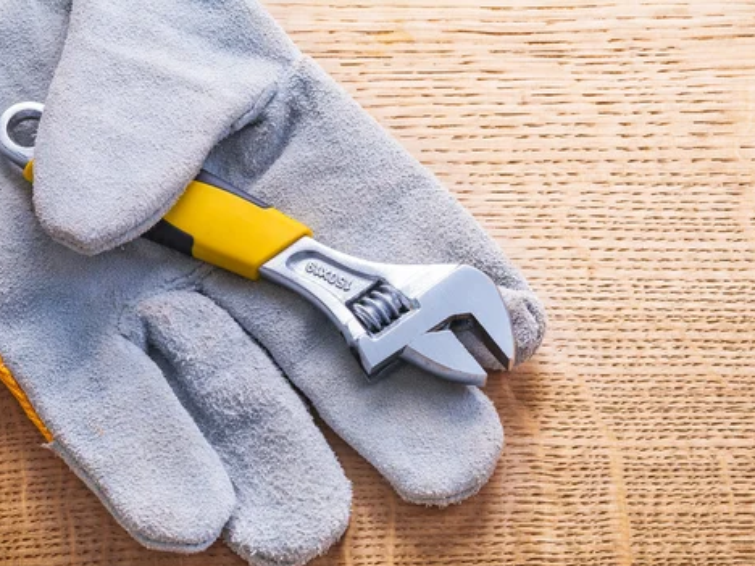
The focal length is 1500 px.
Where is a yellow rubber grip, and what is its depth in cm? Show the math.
Pixel: (223, 228)
Edges: (23, 176), (310, 234)
Apparent size = √((310 − 23)² + (234 − 176)²) = 293 px
True size ≈ 8.5 cm
Depth = focal length × true size / apparent size = 1500 × 8.5 / 293 = 43.5 cm
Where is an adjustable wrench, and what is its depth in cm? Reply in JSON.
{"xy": [326, 276], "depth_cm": 43.8}
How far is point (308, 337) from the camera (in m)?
0.440
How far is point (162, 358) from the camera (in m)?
0.443
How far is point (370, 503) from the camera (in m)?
0.438
